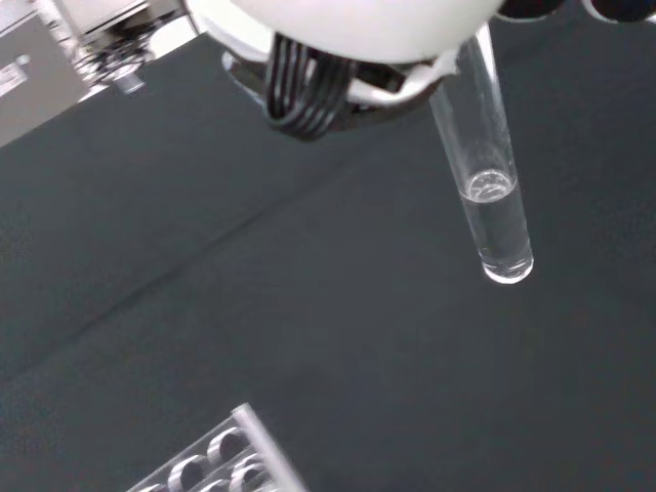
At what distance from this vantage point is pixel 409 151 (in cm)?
54.7

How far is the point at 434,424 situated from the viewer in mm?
379

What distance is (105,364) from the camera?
1.538 ft

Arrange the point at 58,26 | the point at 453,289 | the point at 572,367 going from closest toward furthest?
the point at 572,367 → the point at 453,289 → the point at 58,26

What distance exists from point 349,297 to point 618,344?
0.179 m

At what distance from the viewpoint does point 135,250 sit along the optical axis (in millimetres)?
543

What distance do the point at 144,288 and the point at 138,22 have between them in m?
2.016

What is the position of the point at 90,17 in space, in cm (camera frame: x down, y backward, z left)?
(-79.9, -220.1, 83.6)

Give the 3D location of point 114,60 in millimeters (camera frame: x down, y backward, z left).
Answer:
(-642, -2174, 745)

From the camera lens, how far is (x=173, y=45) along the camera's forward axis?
2.087 m

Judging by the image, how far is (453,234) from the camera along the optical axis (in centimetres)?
47.3

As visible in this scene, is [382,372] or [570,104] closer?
[382,372]

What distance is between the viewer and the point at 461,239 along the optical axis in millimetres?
468

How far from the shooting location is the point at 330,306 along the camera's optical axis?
45.5cm

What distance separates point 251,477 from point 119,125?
0.470 metres

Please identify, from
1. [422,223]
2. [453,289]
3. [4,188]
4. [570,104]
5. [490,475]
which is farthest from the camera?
[4,188]

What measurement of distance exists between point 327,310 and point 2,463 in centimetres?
24.6

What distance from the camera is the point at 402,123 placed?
57.2 centimetres

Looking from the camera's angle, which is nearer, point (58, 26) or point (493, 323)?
point (493, 323)

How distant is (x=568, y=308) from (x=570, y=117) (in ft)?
0.639

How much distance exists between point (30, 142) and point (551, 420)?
608mm

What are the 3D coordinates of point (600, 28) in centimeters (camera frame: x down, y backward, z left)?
(-20.7, -59.7, -25.4)

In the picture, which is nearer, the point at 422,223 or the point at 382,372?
the point at 382,372
